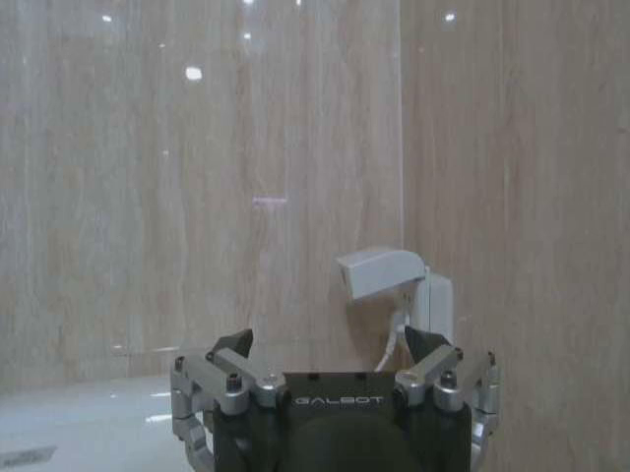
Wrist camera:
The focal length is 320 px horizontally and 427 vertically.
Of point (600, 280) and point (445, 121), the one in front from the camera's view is point (600, 280).
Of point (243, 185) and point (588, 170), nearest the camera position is point (588, 170).
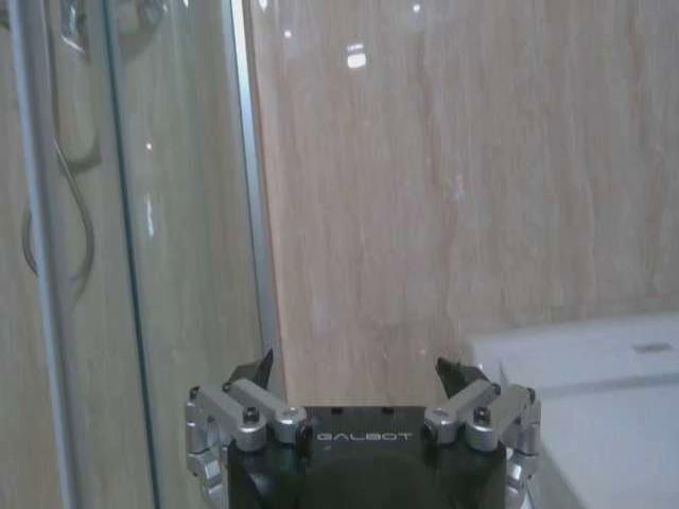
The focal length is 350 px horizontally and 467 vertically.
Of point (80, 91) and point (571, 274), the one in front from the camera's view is point (571, 274).
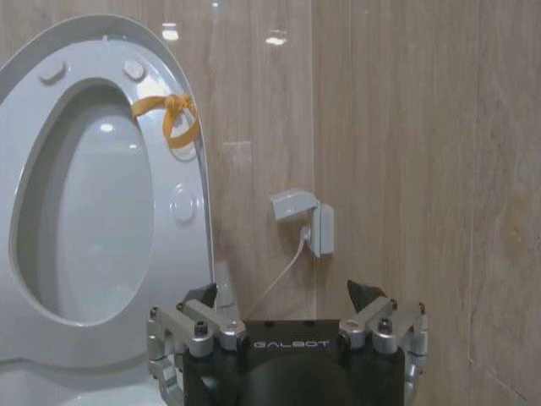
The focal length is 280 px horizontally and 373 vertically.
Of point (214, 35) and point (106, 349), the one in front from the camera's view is point (106, 349).
